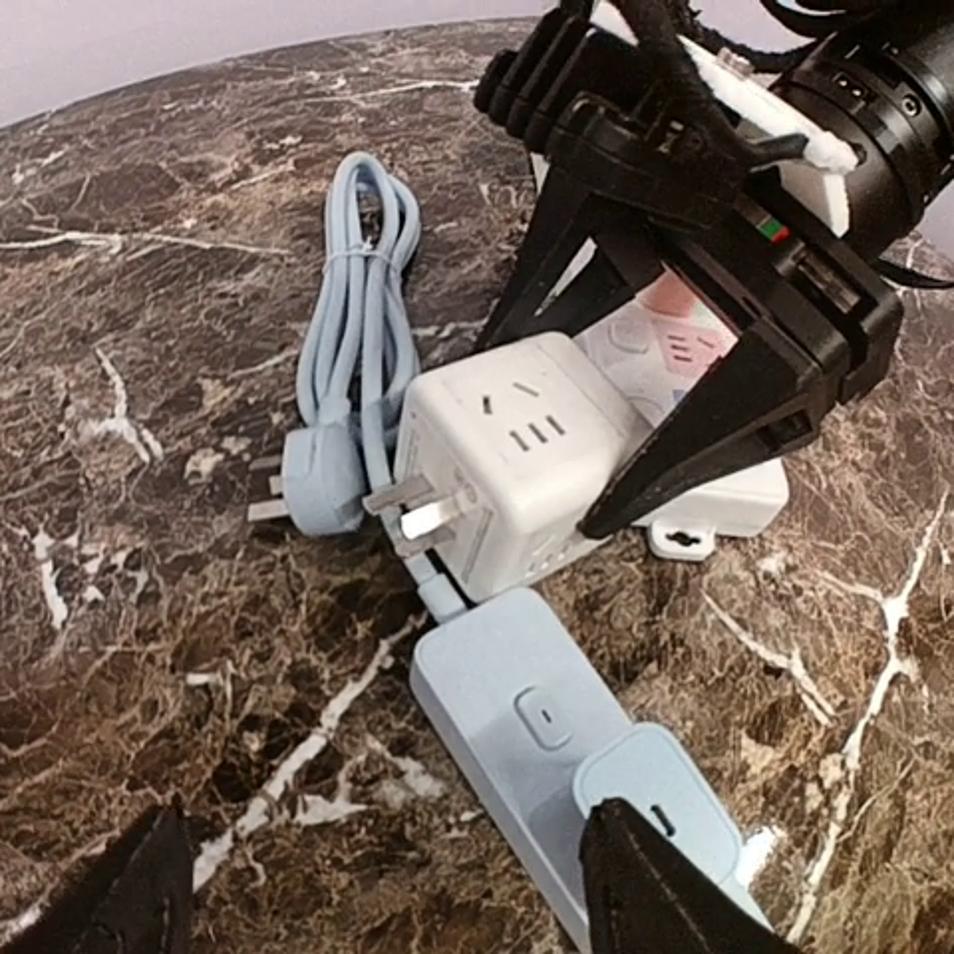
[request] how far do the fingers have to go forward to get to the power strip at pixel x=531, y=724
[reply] 7 cm.
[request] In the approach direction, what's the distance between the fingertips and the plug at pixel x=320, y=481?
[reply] 13 cm.
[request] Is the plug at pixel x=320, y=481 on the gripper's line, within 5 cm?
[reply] Yes.
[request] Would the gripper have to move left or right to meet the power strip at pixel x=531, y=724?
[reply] Right.
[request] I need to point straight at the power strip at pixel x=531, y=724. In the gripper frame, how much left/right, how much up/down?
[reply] Right by 4 cm; down by 4 cm.
